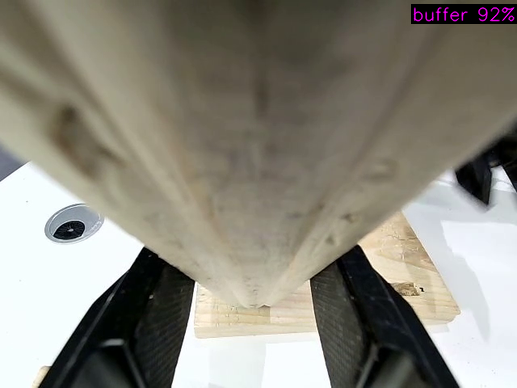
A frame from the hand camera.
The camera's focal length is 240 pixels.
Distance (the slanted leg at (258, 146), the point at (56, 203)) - 319 millimetres.
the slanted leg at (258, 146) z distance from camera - 37 millimetres.
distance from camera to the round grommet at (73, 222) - 257 millimetres.
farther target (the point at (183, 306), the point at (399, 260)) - The point at (399, 260).
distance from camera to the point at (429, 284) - 224 millimetres.
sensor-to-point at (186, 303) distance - 77 millimetres.
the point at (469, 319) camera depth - 243 millimetres.
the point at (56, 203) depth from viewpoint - 267 millimetres.
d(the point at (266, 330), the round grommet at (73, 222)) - 224 millimetres.
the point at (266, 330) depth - 202 millimetres.
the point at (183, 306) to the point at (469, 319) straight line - 297 millimetres.
